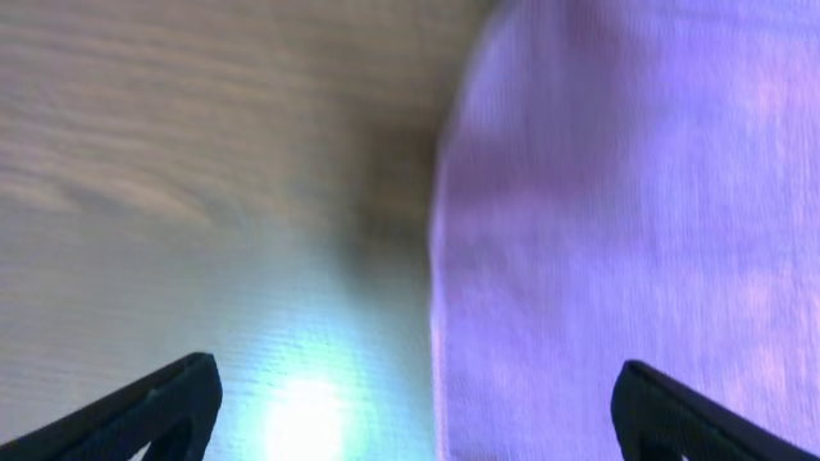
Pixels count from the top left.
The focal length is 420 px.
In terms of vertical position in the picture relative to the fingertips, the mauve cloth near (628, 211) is further up.
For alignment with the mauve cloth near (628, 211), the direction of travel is right.
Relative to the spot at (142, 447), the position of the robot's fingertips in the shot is higher.
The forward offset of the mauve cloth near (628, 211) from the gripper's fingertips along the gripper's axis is 4 in.
